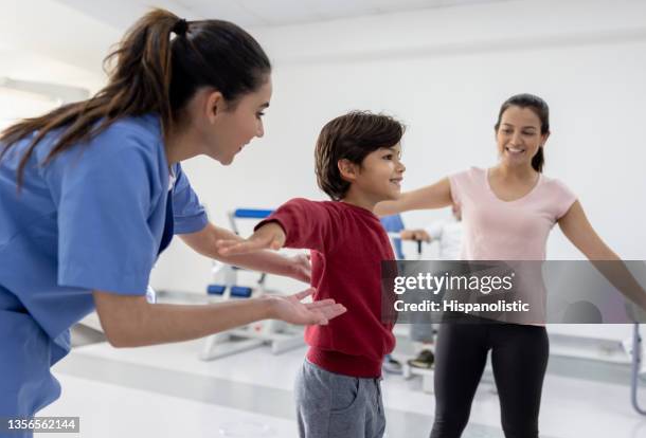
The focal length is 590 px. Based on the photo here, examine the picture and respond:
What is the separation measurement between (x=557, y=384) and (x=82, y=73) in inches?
191

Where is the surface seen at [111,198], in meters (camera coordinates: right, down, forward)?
(-0.28, -0.03, 0.78)

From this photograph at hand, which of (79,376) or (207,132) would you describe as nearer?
(207,132)

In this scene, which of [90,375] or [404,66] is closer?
[90,375]

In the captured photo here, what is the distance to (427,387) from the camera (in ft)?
11.7

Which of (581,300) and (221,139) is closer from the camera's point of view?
(221,139)

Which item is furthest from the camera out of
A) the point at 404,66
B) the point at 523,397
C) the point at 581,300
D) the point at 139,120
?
the point at 404,66

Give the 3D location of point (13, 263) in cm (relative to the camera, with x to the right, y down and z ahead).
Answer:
(-44, 6, 84)

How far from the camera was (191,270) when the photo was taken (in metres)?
5.85

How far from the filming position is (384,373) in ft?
13.2

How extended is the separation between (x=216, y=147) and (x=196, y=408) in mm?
2320

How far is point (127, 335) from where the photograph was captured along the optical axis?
2.62ft

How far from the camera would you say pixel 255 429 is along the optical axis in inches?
105

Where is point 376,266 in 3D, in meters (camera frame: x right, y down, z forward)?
(0.11, 0.10, 1.19)

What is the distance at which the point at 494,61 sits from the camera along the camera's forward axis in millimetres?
4578

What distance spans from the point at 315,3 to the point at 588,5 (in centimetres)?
205

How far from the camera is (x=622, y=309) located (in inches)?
70.1

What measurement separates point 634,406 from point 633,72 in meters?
2.33

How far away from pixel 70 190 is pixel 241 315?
0.30 metres

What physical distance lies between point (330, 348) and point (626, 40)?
13.3 feet

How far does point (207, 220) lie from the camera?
4.36 feet

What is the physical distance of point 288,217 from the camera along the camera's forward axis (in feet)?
3.32

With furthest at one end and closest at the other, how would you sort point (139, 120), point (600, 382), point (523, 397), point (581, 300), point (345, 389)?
point (600, 382) → point (581, 300) → point (523, 397) → point (345, 389) → point (139, 120)
